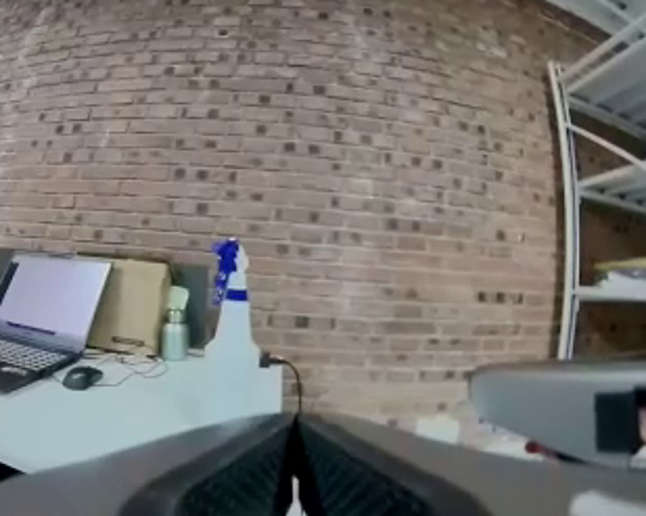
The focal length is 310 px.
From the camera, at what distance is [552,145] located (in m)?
1.182

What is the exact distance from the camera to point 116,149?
3.102ft

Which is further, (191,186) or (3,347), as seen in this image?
(191,186)

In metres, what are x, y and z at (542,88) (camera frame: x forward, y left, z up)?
(1.194, -1.001, 0.748)

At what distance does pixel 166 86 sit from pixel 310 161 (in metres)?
0.606

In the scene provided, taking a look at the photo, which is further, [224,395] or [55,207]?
[55,207]

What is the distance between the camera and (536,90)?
1187 millimetres

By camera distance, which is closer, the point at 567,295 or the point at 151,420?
the point at 151,420

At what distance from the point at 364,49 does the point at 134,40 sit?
906 mm

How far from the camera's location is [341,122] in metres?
1.055

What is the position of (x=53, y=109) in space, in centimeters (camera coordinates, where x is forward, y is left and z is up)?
(91.2, 104.7, 59.8)

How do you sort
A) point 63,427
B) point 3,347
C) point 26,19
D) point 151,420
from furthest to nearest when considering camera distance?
point 26,19 > point 3,347 > point 151,420 > point 63,427

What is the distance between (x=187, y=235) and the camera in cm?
97.0

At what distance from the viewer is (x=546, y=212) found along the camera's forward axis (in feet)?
3.800

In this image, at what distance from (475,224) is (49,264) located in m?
1.377

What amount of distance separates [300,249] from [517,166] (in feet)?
3.019

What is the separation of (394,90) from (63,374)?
51.48 inches

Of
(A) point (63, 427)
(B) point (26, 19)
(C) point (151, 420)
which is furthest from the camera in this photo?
(B) point (26, 19)

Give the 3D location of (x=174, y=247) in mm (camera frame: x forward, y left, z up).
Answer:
(963, 486, 35)

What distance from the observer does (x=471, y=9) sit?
3.830 feet

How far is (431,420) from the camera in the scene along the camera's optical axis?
1055 millimetres

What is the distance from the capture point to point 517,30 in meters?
1.198

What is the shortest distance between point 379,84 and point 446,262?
0.686m
